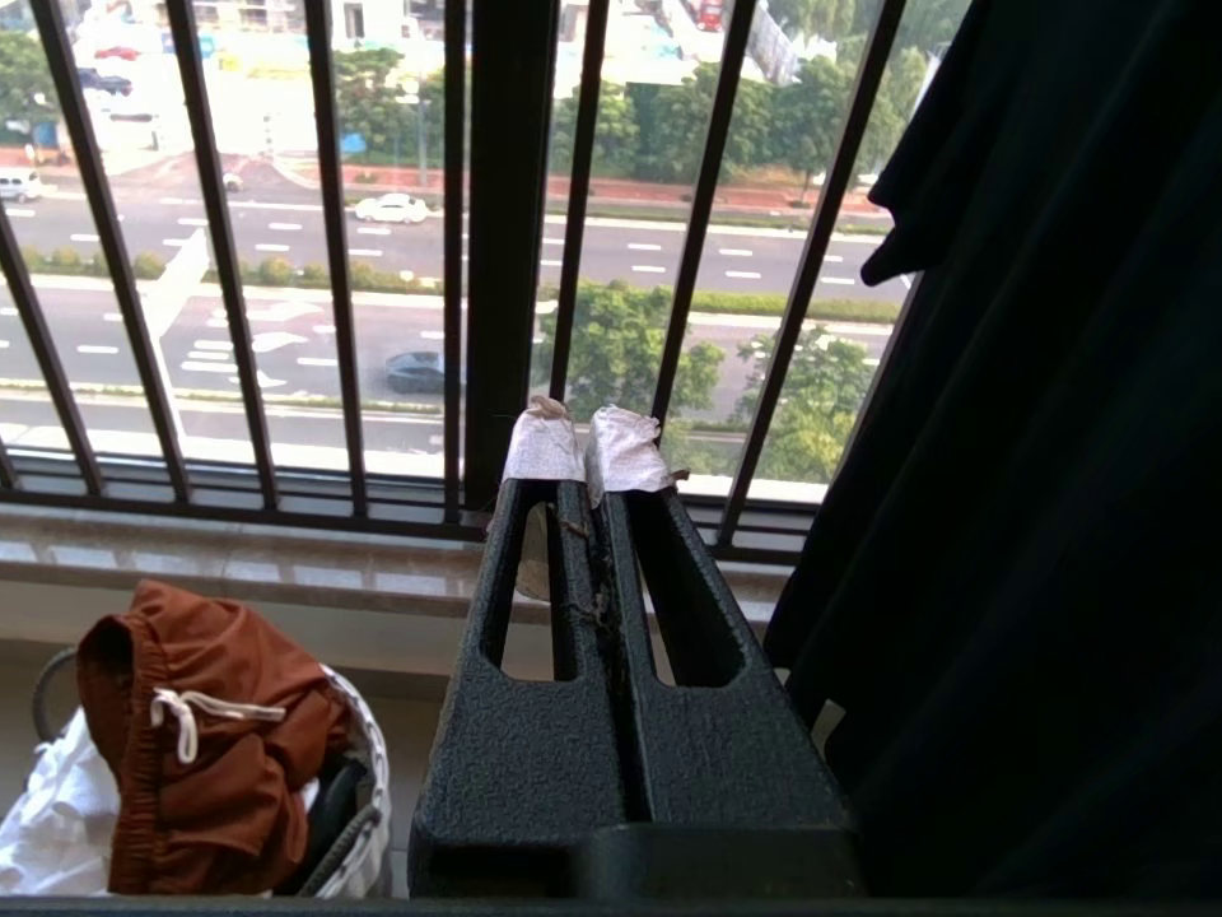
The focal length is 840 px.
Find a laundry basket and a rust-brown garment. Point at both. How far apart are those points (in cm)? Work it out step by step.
Laundry basket: pixel (351, 870), depth: about 80.8 cm
Rust-brown garment: pixel (210, 836), depth: about 76.1 cm
Gap across the image: about 13.2 cm
Depth gap = 80.8 - 76.1 = 4.7 cm
Straight-line distance = sqrt(gap across the image^2 + depth gap^2) = sqrt(13.2^2 + 4.7^2) = 14.0 cm
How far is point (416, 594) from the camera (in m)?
1.149
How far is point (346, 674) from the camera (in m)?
1.311
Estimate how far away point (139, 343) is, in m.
0.999
